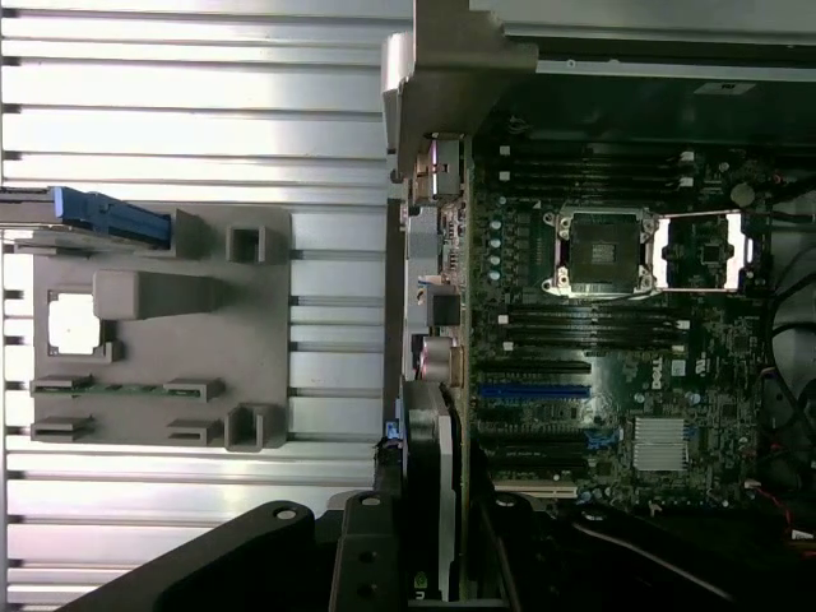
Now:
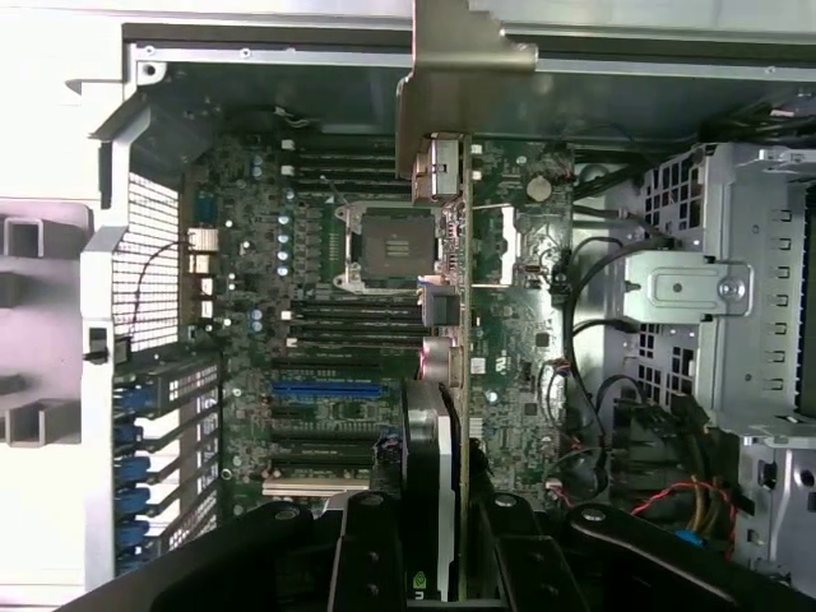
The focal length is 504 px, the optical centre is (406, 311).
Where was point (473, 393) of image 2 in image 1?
[673, 394]
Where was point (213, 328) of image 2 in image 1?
hidden
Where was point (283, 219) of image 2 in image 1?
[496, 224]
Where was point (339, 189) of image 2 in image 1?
[547, 194]
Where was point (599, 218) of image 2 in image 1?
[791, 223]
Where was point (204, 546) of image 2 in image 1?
on the gripper
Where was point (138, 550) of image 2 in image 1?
hidden
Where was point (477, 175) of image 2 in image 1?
[690, 181]
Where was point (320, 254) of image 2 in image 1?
[529, 258]
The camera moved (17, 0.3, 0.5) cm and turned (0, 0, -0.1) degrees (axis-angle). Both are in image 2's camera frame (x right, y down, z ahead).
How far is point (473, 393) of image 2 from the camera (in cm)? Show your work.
Same point in image 1: (673, 394)
Lens distortion: small
Without the rotation = (673, 394) rotated by (0, 0, 0.1) degrees = (673, 394)
Parallax in x = 673 - 473 = 200 px
Pixels from centre = 673 - 406 = 267 px
Depth = (focal length · move right - pixels from centre · move ahead) / parallax = (504 · 17 - 267 · 0.5) / 200 = (8568 - 133.5) / 200 = 8434.5 / 200 = 42.2 cm
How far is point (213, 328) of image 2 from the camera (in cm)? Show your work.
Same point in image 1: hidden, so can't triangulate
Depth ≈ 40.8 cm
